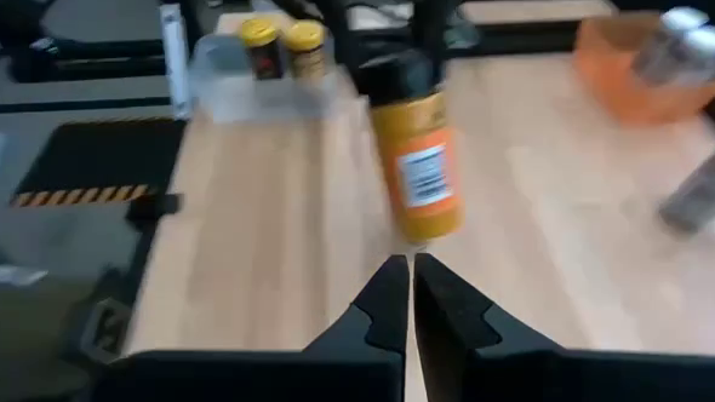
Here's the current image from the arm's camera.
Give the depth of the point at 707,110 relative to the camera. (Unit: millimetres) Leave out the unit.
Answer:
531
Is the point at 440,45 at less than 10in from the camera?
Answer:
yes
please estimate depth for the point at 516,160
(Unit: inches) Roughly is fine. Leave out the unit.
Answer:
19
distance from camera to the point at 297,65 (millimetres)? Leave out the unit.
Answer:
493
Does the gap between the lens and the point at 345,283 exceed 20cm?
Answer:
yes
